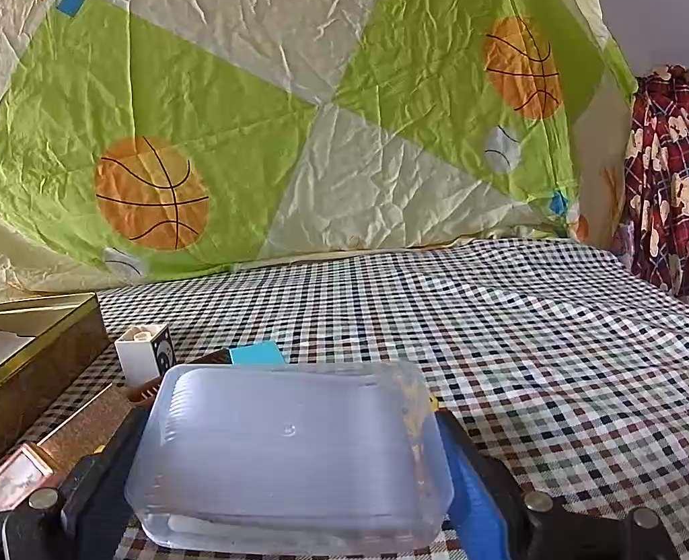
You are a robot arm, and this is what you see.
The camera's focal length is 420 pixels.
* **estimated 3D distance, the spot at (342, 390) to the spot at (91, 493):** 0.07 m
* **farther one between the spot at (367, 517) and the spot at (443, 22):** the spot at (443, 22)
* **range to the spot at (342, 390):** 0.11 m
